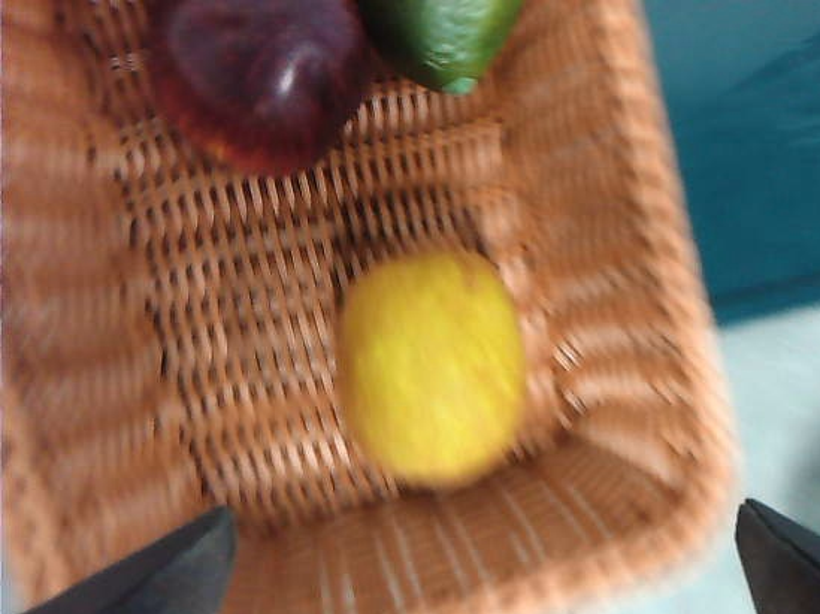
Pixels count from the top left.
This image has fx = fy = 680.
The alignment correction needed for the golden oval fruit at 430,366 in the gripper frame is 0.7 inches to the left and 0.1 inches up.
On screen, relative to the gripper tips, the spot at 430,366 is higher.
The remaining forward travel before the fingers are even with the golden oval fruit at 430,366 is 2.9 inches.
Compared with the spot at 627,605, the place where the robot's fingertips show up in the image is higher.
